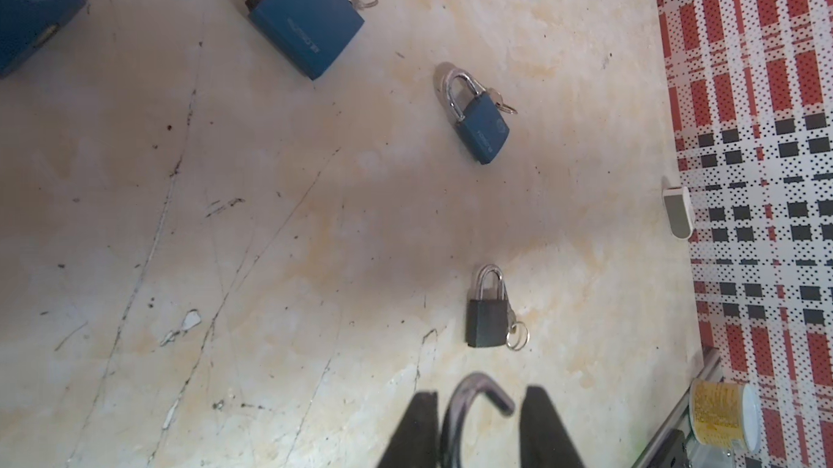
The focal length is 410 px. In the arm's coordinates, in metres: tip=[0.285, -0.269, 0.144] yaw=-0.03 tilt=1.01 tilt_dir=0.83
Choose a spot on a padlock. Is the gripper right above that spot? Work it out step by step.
Padlock: at (305, 18)
Spot straight below the gripper: (256, 353)
Offset right in the image ≈ -0.002 m
Offset up in the image ≈ 0.146 m
Image right, in the arm's axes = (cos(yaw), sin(yaw)) = (cos(-0.03), sin(-0.03)) = (1.000, -0.030)
Image up, in the arm's axes = (-sin(yaw), cos(yaw)) = (0.030, 1.000)
Move = offset right × image right + offset up × image up = -0.002 × (1.000, -0.030) + 0.146 × (0.030, 1.000) = (0.002, 0.146) m
New position = tip + move = (0.285, -0.269) + (0.002, 0.146) = (0.287, -0.123) m
Distance to move = √(0.002² + 0.146²) = 0.146 m
Lined up (within 0.02 m)? 0.146 ≥ 0.02, so no
